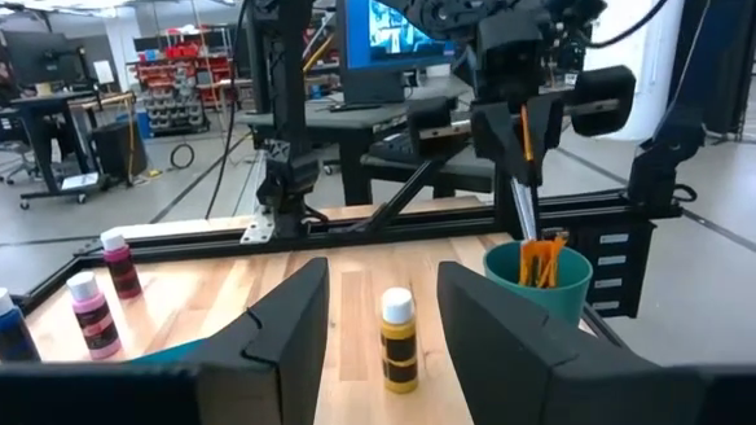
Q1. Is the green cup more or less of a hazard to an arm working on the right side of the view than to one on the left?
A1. More.

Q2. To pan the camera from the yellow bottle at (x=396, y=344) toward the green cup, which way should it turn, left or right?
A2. Right.

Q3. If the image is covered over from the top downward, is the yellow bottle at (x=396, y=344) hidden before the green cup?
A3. No.

